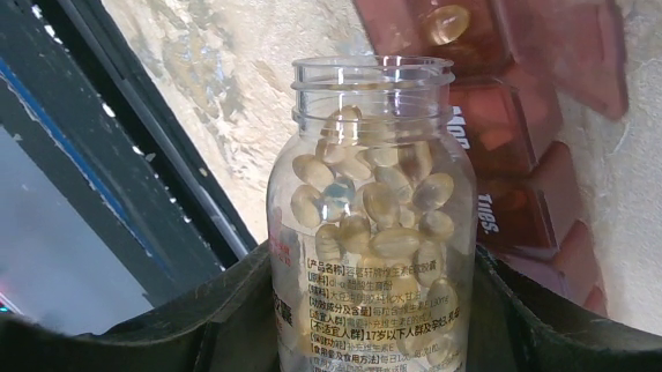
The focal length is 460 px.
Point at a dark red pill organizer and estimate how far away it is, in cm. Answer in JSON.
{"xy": [512, 1], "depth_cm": 10.7}
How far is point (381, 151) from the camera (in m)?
0.09
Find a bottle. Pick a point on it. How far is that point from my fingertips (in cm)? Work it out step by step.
Where the fingertips would meet: pixel (374, 242), depth ~ 14.9 cm
Bottle: pixel (371, 191), depth ~ 9.2 cm
Forward = object depth - fingertip depth = 9.2 - 14.9 = -5.7 cm
Right of the fingertips ~ 0.0 cm
Down from the fingertips ~ -1.7 cm
Total distance = sqrt(forward**2 + right**2 + down**2) = sqrt((-5.7)**2 + 0.0**2 + (-1.7)**2) = 5.9 cm
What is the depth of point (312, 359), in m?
0.10
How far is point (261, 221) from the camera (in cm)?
23.4
